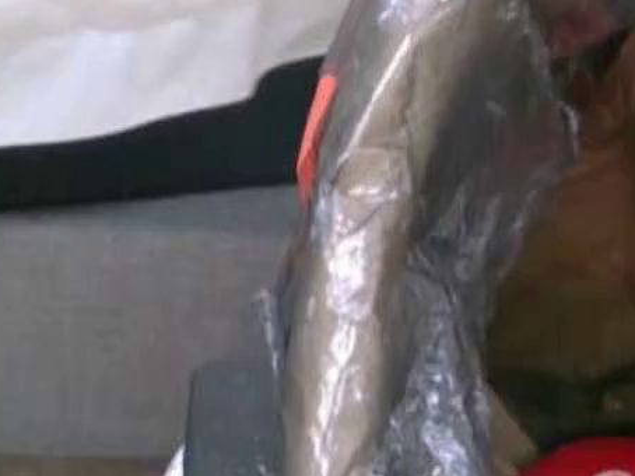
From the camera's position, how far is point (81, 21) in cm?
28.9

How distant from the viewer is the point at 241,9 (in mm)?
321

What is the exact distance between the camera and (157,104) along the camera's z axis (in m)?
0.328

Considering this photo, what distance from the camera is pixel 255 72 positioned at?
348 millimetres

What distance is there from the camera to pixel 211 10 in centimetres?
31.5

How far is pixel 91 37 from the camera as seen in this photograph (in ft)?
0.975

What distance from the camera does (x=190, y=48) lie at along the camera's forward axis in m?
0.322
